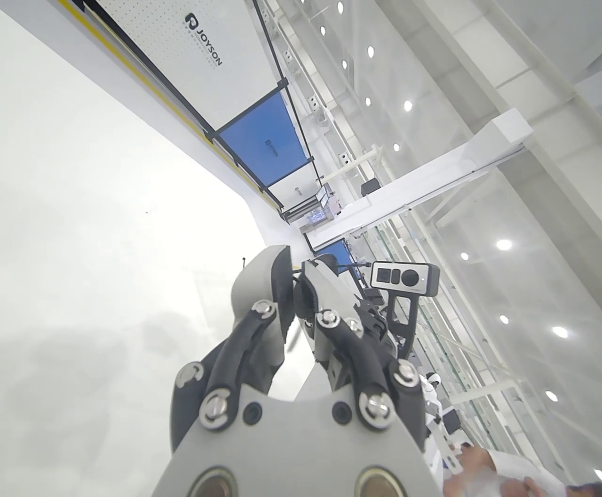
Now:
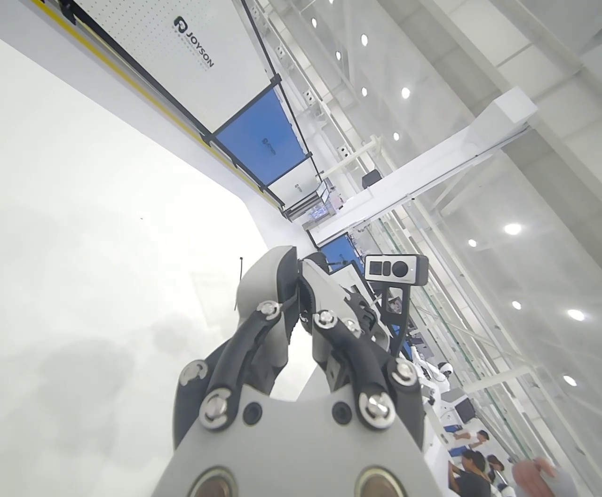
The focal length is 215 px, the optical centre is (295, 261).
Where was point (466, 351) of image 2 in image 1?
[454, 362]
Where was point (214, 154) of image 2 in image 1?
[216, 152]
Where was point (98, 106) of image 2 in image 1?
[106, 95]
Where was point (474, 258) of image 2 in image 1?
[466, 271]
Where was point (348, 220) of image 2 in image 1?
[345, 225]
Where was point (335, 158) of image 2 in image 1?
[336, 164]
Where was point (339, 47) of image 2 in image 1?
[346, 57]
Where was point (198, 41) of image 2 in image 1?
[208, 39]
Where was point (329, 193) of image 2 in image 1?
[328, 198]
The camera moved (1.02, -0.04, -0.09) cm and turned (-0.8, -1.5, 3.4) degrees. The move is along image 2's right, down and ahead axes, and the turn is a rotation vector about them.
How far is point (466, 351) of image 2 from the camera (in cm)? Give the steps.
In image 1: (454, 362)
Lens distortion: small
Without the rotation = (454, 362) rotated by (0.8, 1.5, -3.4) degrees = (468, 350)
Disparity in x = 468 - 466 = 2 px, too small to triangulate
Depth by eye: about 448.0 cm
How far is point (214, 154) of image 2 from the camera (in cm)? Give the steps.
In image 1: (216, 152)
Lens distortion: small
Without the rotation = (216, 152) rotated by (0.8, 1.5, -3.4) degrees = (215, 154)
Disparity in x = 215 - 214 = 1 px, too small to triangulate
Depth by eye: about 227.9 cm
